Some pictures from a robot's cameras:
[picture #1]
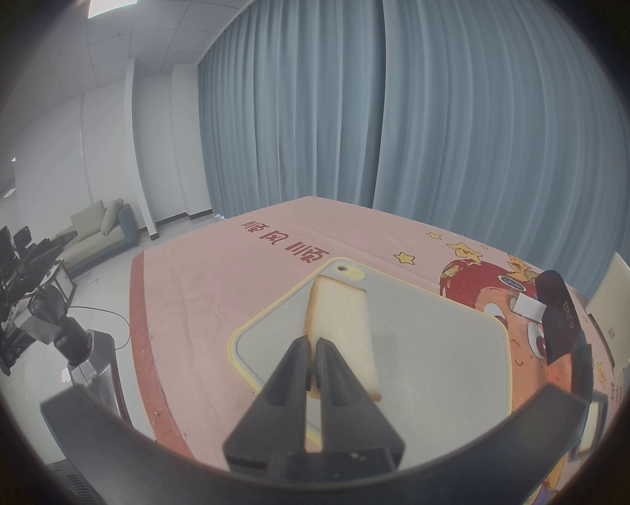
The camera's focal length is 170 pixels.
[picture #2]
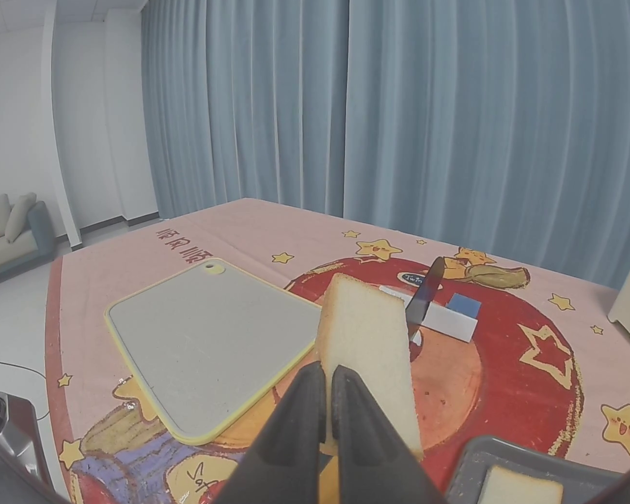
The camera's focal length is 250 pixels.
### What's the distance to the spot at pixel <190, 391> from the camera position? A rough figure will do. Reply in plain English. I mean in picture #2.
It's 193 mm away.

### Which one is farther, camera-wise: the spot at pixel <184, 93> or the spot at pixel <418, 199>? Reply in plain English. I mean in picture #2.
It would be the spot at pixel <184, 93>.

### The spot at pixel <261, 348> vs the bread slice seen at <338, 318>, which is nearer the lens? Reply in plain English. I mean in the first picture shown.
the bread slice seen at <338, 318>

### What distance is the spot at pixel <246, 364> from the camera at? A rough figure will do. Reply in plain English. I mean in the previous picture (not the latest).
Approximately 121 mm.

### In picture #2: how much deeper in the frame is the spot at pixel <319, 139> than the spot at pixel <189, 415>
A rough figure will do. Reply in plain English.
Approximately 937 mm.

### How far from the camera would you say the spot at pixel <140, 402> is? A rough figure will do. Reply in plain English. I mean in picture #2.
Estimated at 179 mm.

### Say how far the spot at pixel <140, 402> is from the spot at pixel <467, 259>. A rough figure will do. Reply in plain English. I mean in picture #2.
Estimated: 484 mm.

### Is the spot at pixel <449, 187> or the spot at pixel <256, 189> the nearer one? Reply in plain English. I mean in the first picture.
The spot at pixel <449, 187>.

